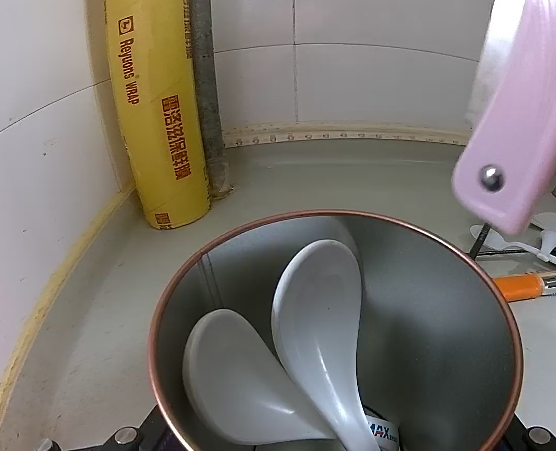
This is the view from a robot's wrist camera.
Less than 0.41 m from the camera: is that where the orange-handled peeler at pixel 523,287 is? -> Yes.
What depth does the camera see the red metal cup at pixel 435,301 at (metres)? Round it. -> 0.10 m.
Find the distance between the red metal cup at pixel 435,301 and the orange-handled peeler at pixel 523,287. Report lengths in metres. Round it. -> 0.20 m.
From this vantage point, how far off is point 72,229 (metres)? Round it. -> 0.26 m.
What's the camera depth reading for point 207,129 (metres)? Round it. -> 0.37 m.
